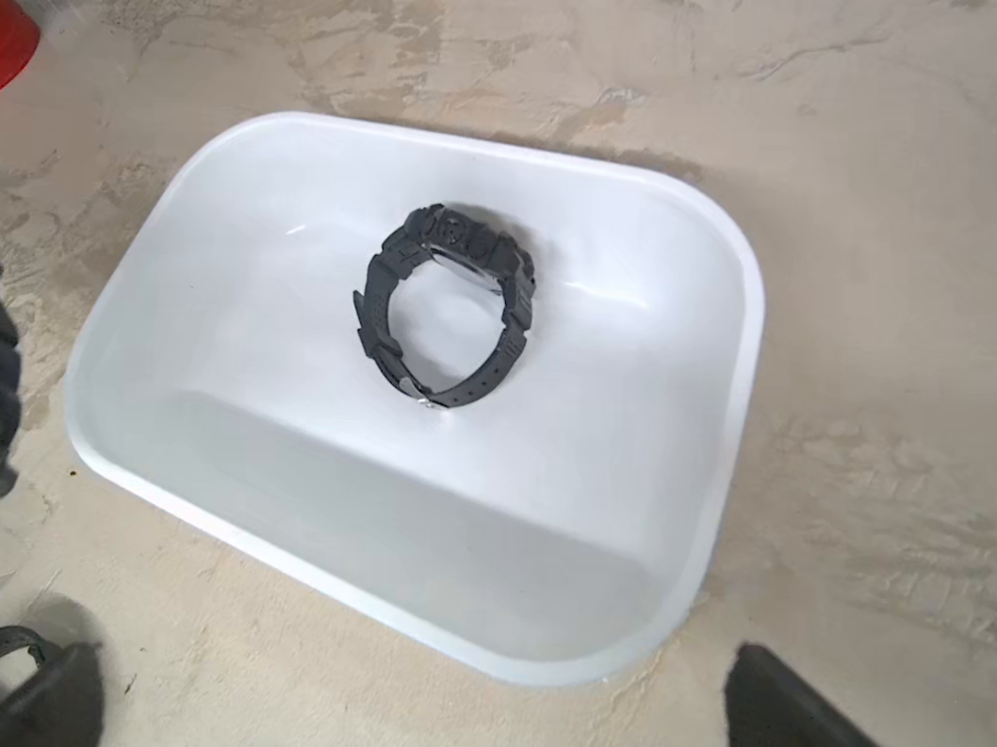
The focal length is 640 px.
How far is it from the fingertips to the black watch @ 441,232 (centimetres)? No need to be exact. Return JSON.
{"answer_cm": 19}
